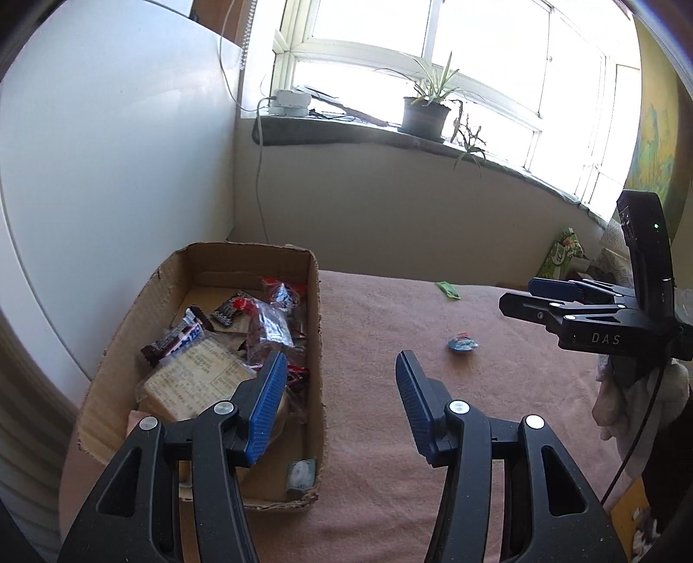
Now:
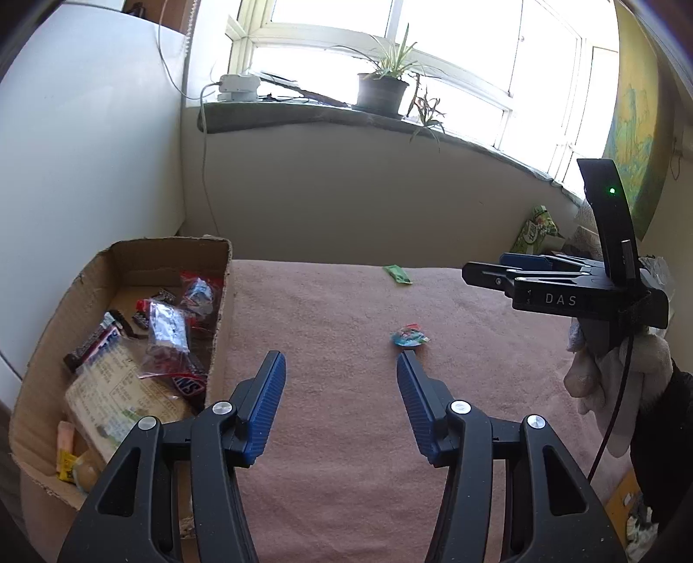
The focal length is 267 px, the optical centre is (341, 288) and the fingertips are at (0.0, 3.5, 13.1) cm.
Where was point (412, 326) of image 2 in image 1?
[464, 334]
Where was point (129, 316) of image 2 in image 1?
[208, 313]
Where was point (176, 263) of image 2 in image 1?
[255, 267]
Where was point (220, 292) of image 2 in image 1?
[306, 296]
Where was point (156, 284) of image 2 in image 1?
[230, 286]
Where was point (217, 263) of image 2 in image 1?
[297, 270]
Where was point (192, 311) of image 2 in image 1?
[284, 312]
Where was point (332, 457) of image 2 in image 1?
[405, 439]
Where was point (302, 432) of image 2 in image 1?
[380, 419]
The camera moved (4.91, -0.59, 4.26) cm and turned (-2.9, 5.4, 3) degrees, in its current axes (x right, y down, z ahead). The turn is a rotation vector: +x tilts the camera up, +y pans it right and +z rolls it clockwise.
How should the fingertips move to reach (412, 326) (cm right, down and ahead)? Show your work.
In image 1: (464, 334)
Lens distortion: too large to triangulate
Depth by eye ~ 27.6 cm
Right of the camera ~ 7.6 cm
Down from the camera ~ 4.1 cm
Offset = (right, down, depth) - fingertips = (7.6, 4.1, 27.6) - (0.0, 3.5, 13.1) = (7.6, 0.6, 14.5) cm
Between the fingers? no
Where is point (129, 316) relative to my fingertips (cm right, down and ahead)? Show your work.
In image 1: (208, 313)
Lens distortion: too large to triangulate
Depth by eye ~ 21.6 cm
Right of the camera ~ -22.6 cm
Down from the camera ~ 3.0 cm
Offset = (right, down, depth) - fingertips = (-22.6, 3.0, 21.6) - (0.0, 3.5, 13.1) = (-22.6, -0.5, 8.5) cm
Between the fingers? no
